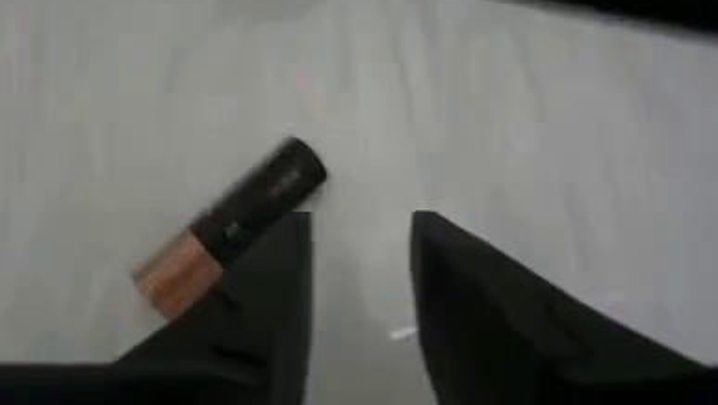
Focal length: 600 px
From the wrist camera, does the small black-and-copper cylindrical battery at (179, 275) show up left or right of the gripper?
left

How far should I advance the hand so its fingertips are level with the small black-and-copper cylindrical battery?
2.0 centimetres

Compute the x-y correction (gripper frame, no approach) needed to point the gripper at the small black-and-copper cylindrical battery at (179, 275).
left: 3.8 centimetres, down: 2.1 centimetres

